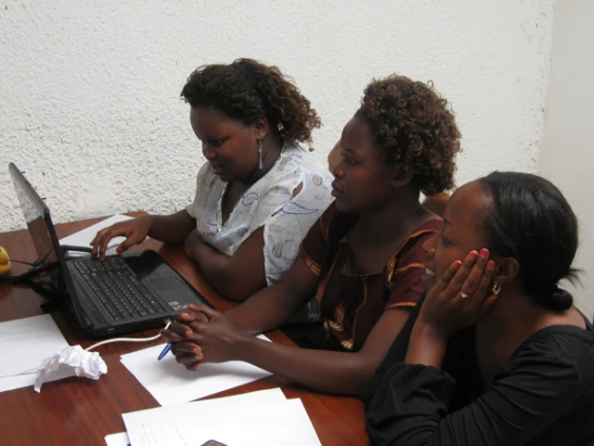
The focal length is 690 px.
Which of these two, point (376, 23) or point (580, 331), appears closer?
point (580, 331)

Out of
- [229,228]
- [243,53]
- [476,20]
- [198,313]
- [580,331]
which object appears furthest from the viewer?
[476,20]

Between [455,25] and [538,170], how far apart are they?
0.73 m

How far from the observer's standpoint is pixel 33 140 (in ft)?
5.95

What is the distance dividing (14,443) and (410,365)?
55 centimetres

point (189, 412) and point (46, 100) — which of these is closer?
point (189, 412)

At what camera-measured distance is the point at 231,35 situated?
6.61ft

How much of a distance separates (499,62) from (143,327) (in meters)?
1.79

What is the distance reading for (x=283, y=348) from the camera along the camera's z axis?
1.12 metres

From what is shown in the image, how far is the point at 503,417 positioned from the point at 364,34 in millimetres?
1631

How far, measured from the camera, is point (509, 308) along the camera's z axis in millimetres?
939

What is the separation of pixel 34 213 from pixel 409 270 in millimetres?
719

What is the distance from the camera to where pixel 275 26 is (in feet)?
6.80

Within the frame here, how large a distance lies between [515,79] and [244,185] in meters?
1.37

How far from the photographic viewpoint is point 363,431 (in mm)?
982

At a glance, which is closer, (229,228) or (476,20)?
(229,228)

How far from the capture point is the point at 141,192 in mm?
2021

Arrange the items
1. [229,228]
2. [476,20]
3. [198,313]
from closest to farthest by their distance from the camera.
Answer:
1. [198,313]
2. [229,228]
3. [476,20]

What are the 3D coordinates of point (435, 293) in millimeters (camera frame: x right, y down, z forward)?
(194, 99, 968)

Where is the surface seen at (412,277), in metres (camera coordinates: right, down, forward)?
(0.19, 0.09, 1.15)

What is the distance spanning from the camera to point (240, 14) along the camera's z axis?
2.01m

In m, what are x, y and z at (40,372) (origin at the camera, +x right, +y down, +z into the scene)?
(-0.40, 0.23, 1.06)

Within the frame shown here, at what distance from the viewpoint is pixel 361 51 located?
224 centimetres
